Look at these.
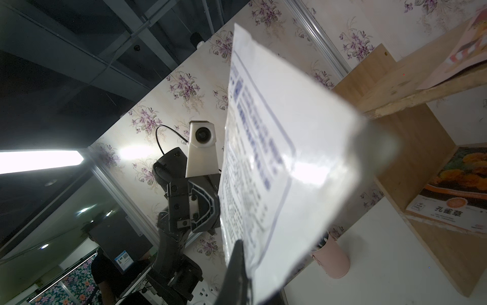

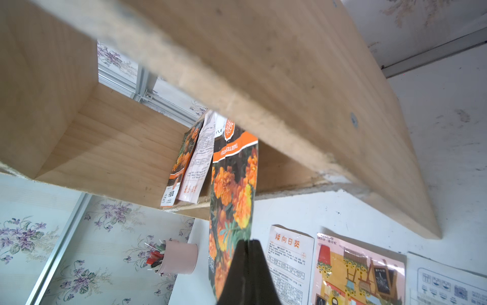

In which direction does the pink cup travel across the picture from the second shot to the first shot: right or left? Right
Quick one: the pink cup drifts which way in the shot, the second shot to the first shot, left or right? Right
